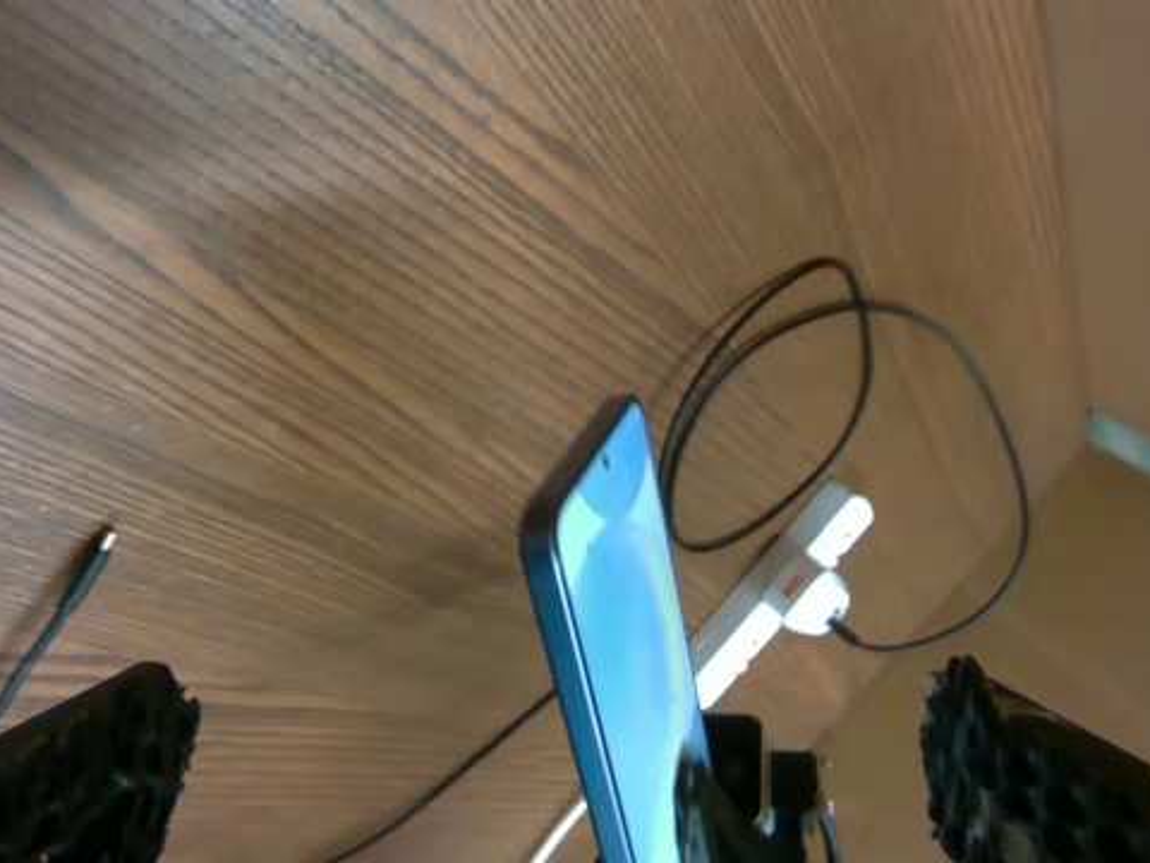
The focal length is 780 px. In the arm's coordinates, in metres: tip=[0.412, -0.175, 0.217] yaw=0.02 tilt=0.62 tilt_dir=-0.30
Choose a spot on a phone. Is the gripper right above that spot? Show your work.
Phone: at (597, 554)
Going straight down, the gripper lands at: (171, 182)
Gap right in the picture ≈ 0.040 m
Gap up in the picture ≈ -0.037 m
Picture right, in the arm's axes = (cos(yaw), sin(yaw)) = (cos(0.02), sin(0.02)) = (1.000, 0.020)
Picture up, in the arm's axes = (-sin(yaw), cos(yaw)) = (-0.020, 1.000)
Move = gap right · picture right + gap up · picture up = 0.040 · (1.000, 0.020) + (-0.037) · (-0.020, 1.000) = (0.041, -0.036) m
Goal = tip + move = (0.412, -0.175) + (0.041, -0.036) = (0.453, -0.211) m
Length of the move = √(0.041² + (-0.036)²) = 0.055 m
Lined up (within 0.02 m)? 0.055 ≥ 0.02, so no
